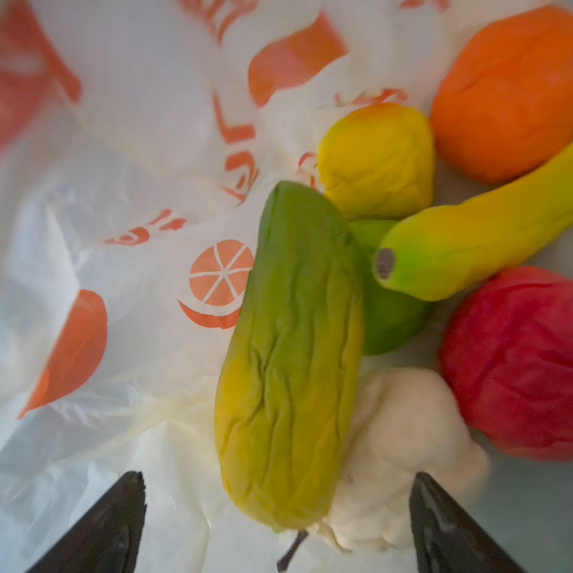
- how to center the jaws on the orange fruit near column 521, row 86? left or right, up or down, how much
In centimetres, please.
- right by 10.1 cm, then up by 10.3 cm
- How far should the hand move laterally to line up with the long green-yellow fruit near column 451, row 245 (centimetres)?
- right by 6.6 cm
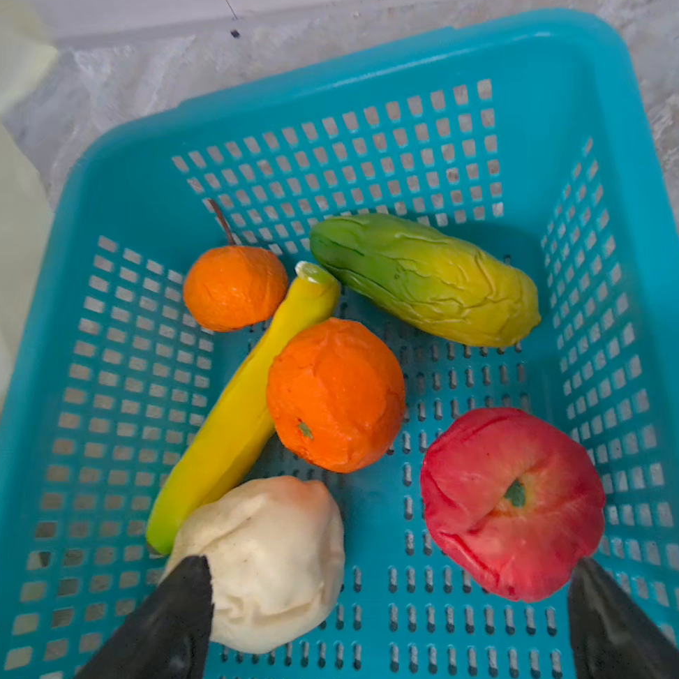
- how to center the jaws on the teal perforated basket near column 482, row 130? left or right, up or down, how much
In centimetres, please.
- right by 4.5 cm, then up by 5.9 cm
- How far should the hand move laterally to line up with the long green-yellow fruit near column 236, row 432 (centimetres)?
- left by 8.1 cm
